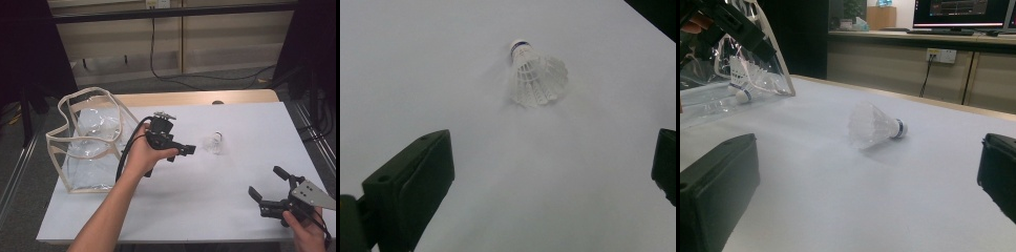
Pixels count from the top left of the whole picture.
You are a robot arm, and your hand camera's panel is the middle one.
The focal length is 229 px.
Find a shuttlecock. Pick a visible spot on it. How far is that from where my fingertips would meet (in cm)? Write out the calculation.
Where the fingertips would meet: pixel (549, 141), depth: about 11.4 cm
Shuttlecock: pixel (535, 79), depth: about 26.7 cm
Ahead = object depth - fingertip depth = 26.7 - 11.4 = 15.3 cm
Right of the fingertips: about -0.3 cm
Down from the fingertips: about -6.2 cm
Total distance = sqrt(ahead^2 + right^2 + down^2) = sqrt(15.3^2 + (-0.3)^2 + (-6.2)^2) = 16.5 cm
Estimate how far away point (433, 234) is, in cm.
17.1
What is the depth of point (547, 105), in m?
0.258
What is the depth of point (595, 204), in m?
0.221
